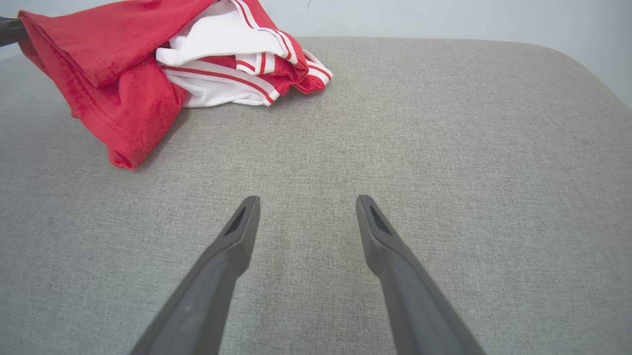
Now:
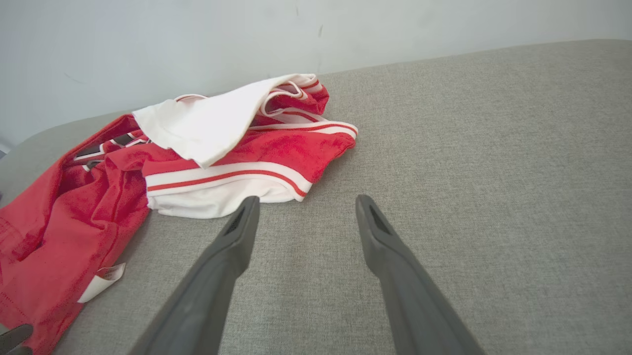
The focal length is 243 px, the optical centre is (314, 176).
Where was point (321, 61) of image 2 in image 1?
[305, 33]
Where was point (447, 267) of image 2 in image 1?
[367, 147]
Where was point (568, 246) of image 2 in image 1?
[451, 144]
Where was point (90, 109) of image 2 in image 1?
hidden
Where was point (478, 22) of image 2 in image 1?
[438, 20]
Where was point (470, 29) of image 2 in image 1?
[432, 25]
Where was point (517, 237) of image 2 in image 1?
[418, 136]
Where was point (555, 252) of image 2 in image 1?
[442, 146]
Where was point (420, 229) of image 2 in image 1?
[354, 126]
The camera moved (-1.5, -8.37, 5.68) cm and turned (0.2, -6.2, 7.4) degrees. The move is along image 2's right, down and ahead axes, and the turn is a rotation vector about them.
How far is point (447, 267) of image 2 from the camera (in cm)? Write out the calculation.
In image 1: (367, 147)
Lens distortion: small
Corrected for the turn = (367, 147) rotated by (-0.2, 6.2, -7.4) degrees = (391, 139)
Disparity in y = 139 - 267 = -128 px
Pixels from centre = 139 - 176 = -37 px
Depth = (focal length × move down - pixels from centre × move ahead) / disparity = (243 × (-8.37) - (-37) × 5.68) / (-128) = (-2033.91 - (-210.16)) / (-128) = -1823.75 / (-128) = 14.2 cm
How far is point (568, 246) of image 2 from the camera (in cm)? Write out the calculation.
In image 1: (451, 144)
Lens distortion: too large to triangulate
Depth ≈ 13.5 cm
